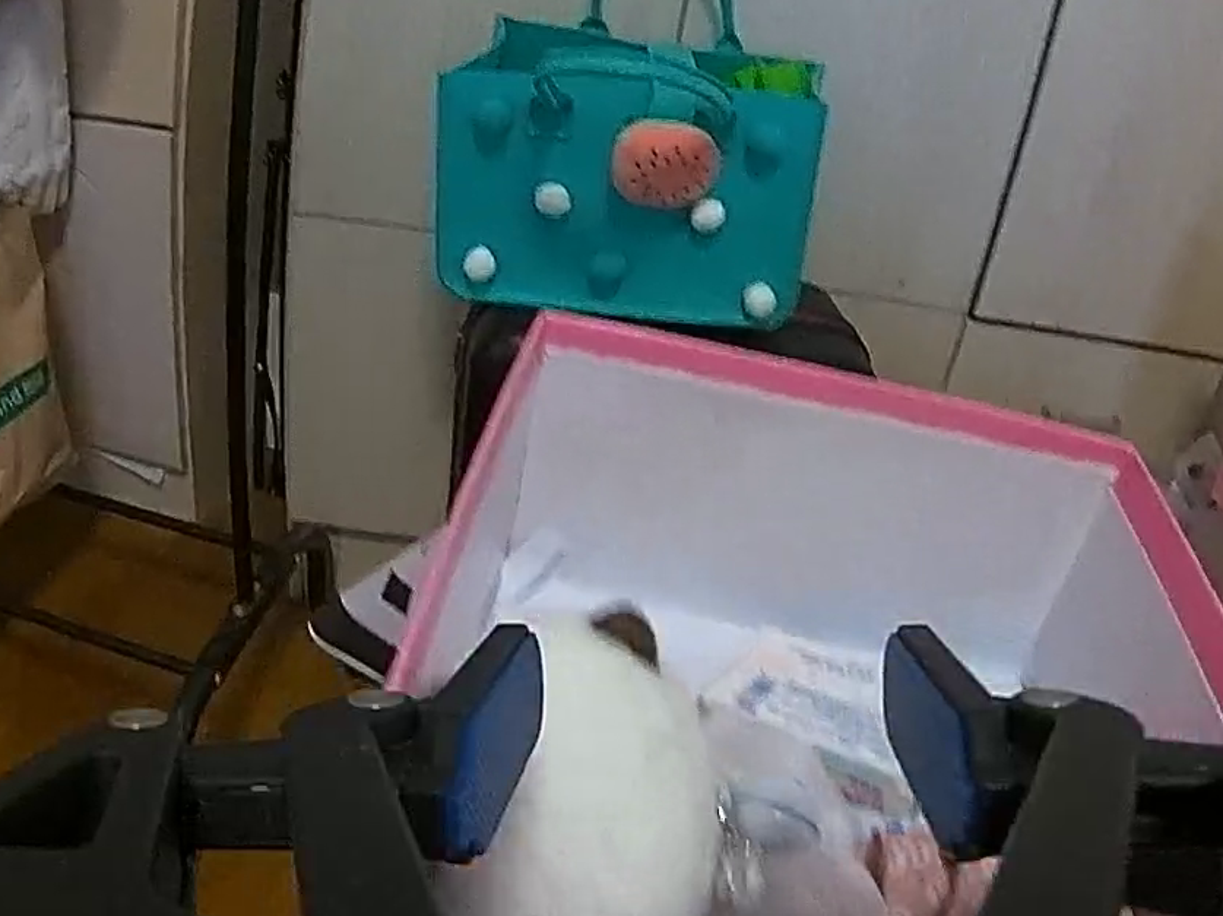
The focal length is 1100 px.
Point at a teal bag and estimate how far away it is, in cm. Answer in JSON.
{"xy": [602, 174], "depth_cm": 82.8}
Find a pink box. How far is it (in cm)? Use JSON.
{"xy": [725, 490], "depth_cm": 36.4}
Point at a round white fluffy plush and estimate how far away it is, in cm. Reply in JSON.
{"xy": [602, 846], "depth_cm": 20.5}
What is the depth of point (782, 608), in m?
0.385
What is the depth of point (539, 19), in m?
0.948
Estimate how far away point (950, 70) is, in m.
1.001
